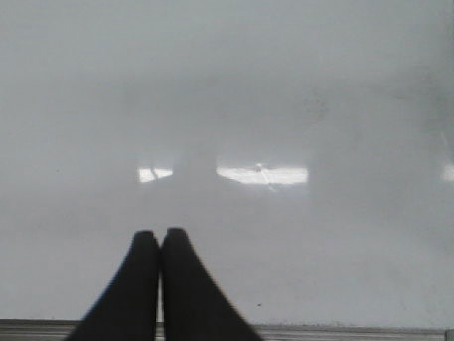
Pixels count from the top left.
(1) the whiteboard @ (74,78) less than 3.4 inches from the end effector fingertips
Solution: No.
